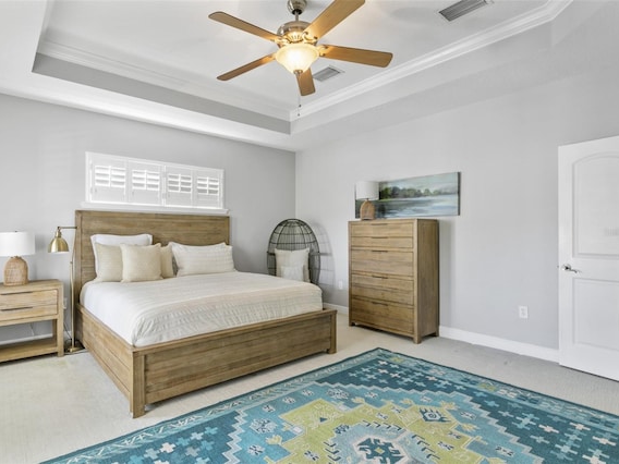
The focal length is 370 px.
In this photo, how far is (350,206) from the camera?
5.46 meters

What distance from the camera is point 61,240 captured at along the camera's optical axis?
3.63m

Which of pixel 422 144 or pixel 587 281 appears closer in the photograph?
pixel 587 281

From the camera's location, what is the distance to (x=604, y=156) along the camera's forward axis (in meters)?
3.18

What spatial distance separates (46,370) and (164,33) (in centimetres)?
313

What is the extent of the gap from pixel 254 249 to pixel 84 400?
11.1ft

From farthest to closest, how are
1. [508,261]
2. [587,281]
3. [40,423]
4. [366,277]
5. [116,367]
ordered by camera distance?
[366,277] > [508,261] > [587,281] > [116,367] > [40,423]

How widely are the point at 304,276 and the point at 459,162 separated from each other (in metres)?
2.57

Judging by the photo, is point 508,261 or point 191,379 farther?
point 508,261

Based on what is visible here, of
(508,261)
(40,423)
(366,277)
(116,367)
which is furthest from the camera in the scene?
(366,277)

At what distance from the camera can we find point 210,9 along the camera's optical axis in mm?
2746

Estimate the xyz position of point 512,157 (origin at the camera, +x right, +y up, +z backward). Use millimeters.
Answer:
(2072, 763, -3831)

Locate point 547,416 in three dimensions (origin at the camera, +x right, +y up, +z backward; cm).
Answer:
(158, -123, -250)

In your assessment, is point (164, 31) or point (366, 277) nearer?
point (164, 31)

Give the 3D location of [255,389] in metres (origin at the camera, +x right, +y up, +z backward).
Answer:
(-0.43, -1.23, -2.85)

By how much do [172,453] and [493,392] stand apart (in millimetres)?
2320

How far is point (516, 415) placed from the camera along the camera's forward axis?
2507mm

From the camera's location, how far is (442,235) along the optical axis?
4.42 metres

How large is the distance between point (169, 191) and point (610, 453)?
4813 mm

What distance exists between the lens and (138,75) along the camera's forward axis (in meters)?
3.68

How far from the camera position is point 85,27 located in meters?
2.90

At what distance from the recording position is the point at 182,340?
2644 mm

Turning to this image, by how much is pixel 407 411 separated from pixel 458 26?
3000mm
